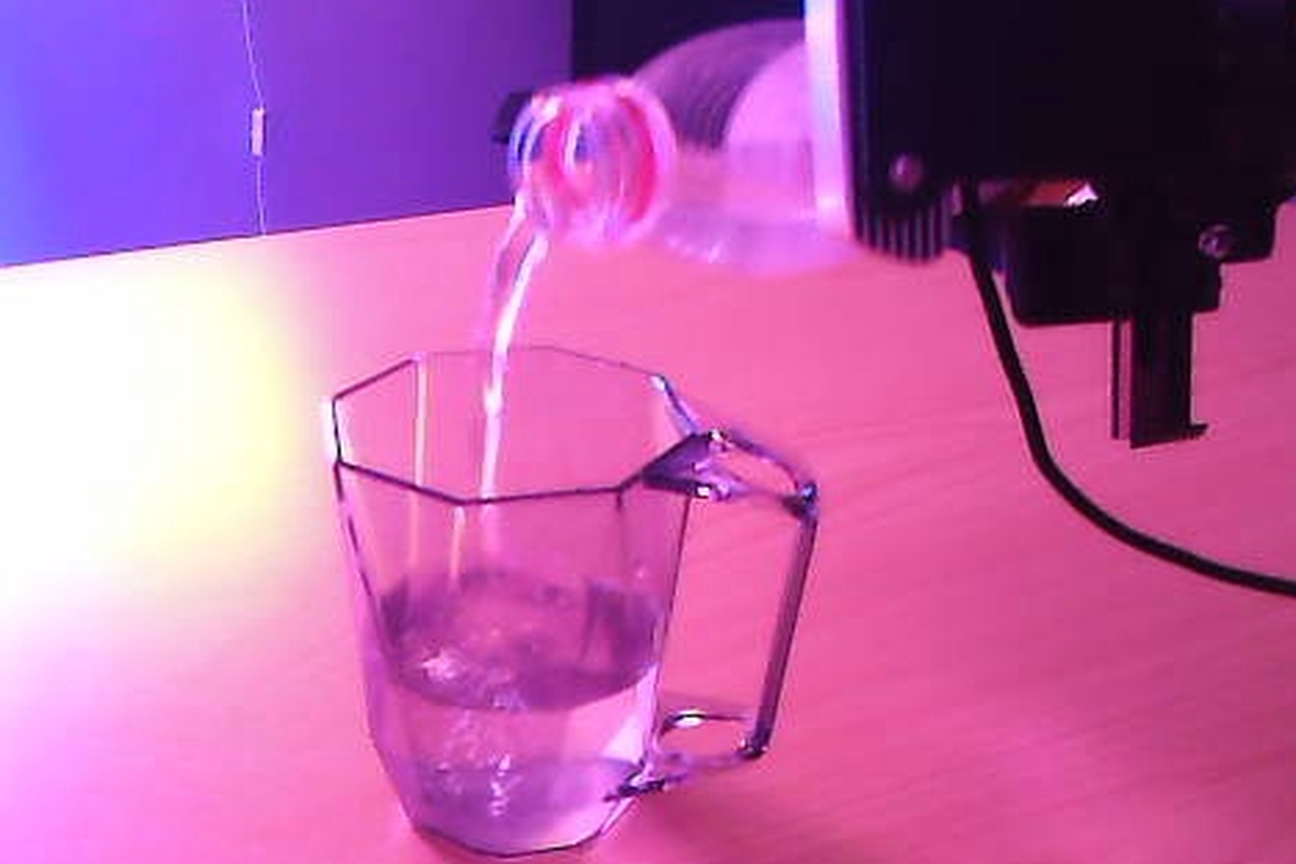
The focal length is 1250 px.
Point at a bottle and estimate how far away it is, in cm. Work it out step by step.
Pixel: (690, 159)
Edges: (514, 183), (813, 141)
Apparent size = √((813 - 514)² + (183 - 141)²) = 302 px
Real size ≈ 6.8 cm
Depth = focal length × real size / apparent size = 1250 × 6.8 / 302 = 28.1 cm
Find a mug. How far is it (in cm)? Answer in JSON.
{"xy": [516, 499], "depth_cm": 24.0}
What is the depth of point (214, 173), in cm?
186.0
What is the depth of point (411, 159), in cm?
201.0
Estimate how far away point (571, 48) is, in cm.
188.0
